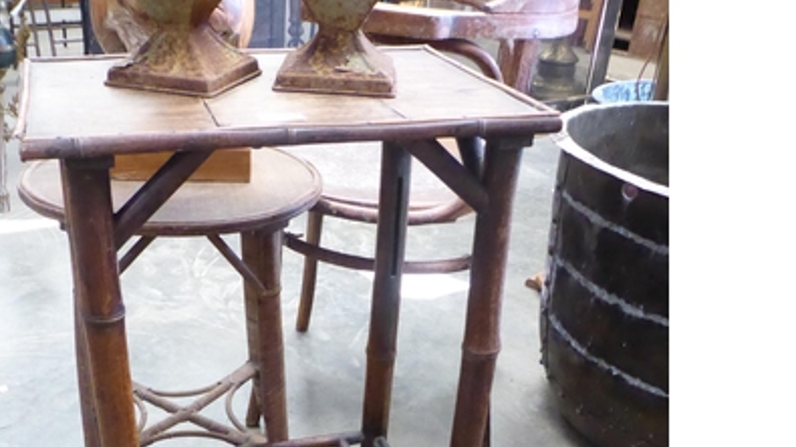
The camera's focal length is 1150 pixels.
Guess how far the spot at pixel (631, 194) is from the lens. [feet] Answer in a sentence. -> Measured from the camera, the spot at pixel (631, 194) is 5.0 ft away.
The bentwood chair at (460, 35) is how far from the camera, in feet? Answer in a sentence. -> The distance between the lens and the bentwood chair at (460, 35) is 5.7 ft.
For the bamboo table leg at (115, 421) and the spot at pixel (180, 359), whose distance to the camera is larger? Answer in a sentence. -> As for the bamboo table leg at (115, 421) and the spot at pixel (180, 359), the farther away is the spot at pixel (180, 359).
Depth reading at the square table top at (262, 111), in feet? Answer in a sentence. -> Measured from the camera, the square table top at (262, 111) is 3.5 ft away.
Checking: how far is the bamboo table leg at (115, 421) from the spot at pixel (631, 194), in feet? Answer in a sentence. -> Between the bamboo table leg at (115, 421) and the spot at pixel (631, 194), the distance is 2.6 ft.
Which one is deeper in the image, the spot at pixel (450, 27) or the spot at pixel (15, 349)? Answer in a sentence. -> Between the spot at pixel (15, 349) and the spot at pixel (450, 27), the more distant from the lens is the spot at pixel (15, 349).
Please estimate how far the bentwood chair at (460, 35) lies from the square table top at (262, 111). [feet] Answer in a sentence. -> The bentwood chair at (460, 35) and the square table top at (262, 111) are 2.6 ft apart.
